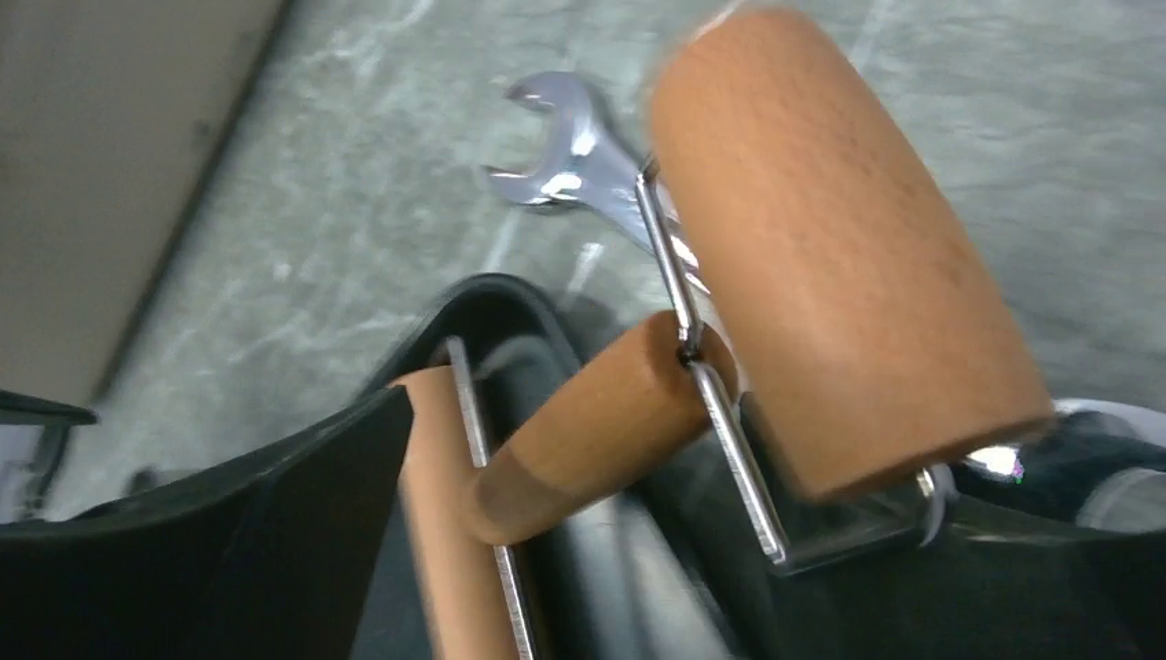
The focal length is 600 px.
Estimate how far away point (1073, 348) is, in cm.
11.8
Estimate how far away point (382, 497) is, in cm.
13.1
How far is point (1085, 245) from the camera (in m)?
0.119
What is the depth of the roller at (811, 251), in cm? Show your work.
Physical size ~ 3.1 cm
Opposite edges: (711, 291), (945, 200)
Size in pixels = sqrt((945 - 711)**2 + (291 - 200)**2) = 251 px
Distance from the camera = focal length * physical size / size in pixels = 600 * 3.1 / 251 = 7.4 cm
